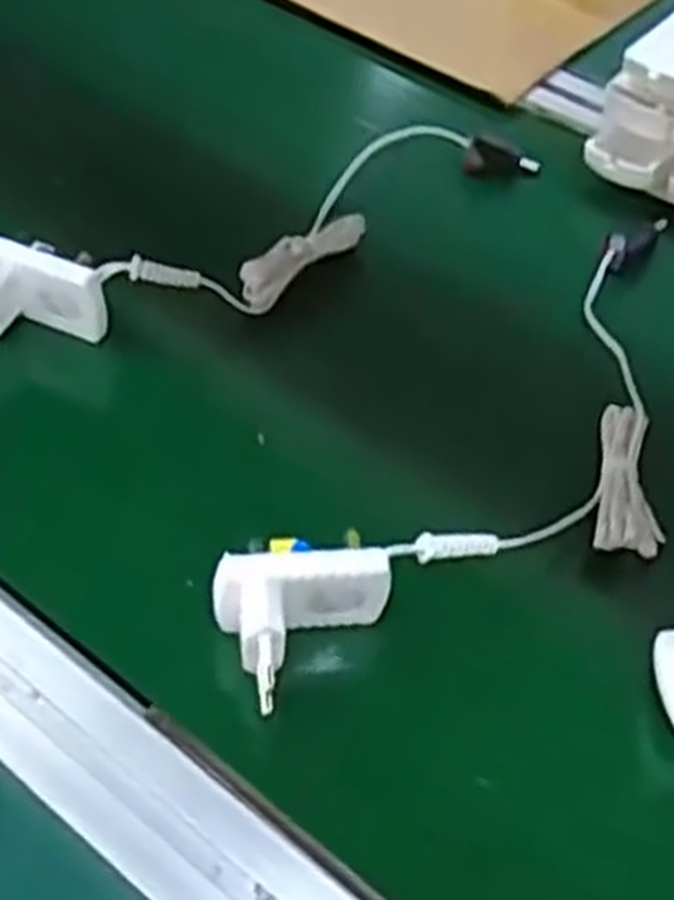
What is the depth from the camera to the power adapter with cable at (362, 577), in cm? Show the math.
Edges: (212, 596), (665, 225)
Actual span across the view ≈ 23.5 cm
Span in the image = √((665 − 212)² + (596 − 225)²) = 586 px
Focal length ≈ 1100 px
Distance from the camera = focal length × actual span ÷ span in the image = 1100 × 23.5 ÷ 586 = 44.1 cm
